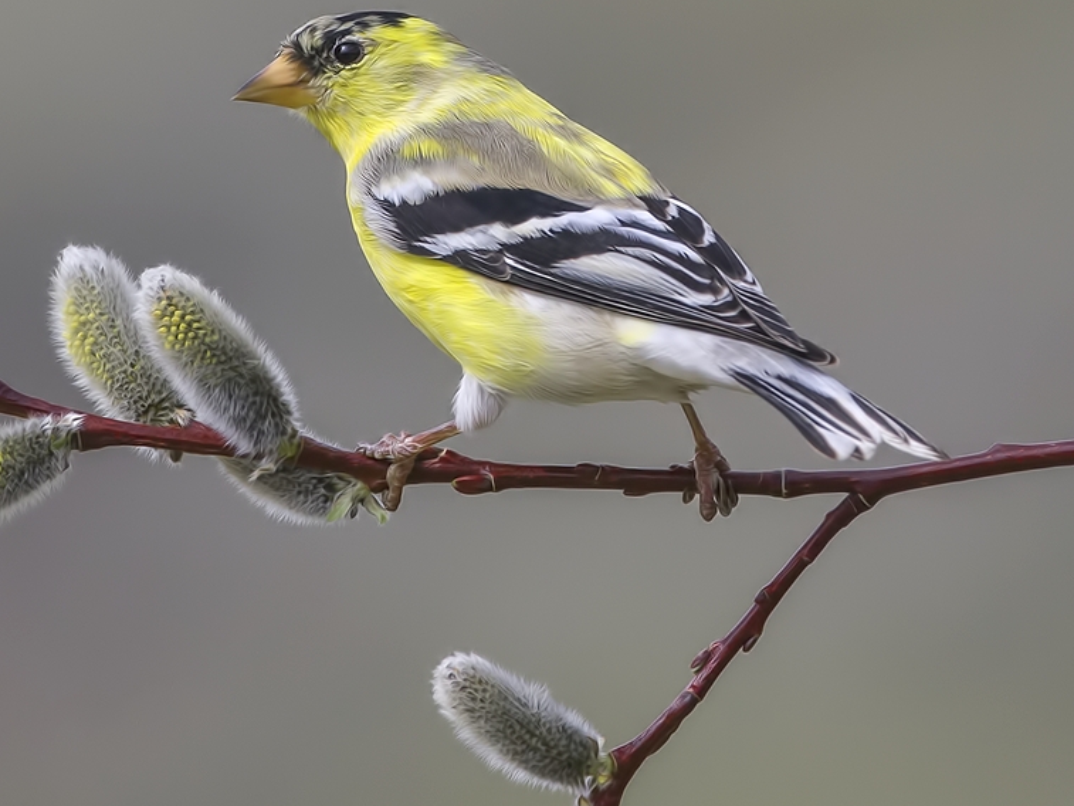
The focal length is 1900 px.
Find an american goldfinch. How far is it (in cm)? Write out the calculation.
Location: (542, 247)
Edges: (280, 56), (941, 454)
Size in the image = √((941 - 280)² + (454 - 56)²) = 772 px
Physical size ≈ 12.6 cm
Depth = focal length · physical size / size in the image = 1900 · 12.6 / 772 = 31.0 cm
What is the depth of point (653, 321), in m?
0.288
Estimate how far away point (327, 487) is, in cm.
25.1
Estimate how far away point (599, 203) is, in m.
0.317
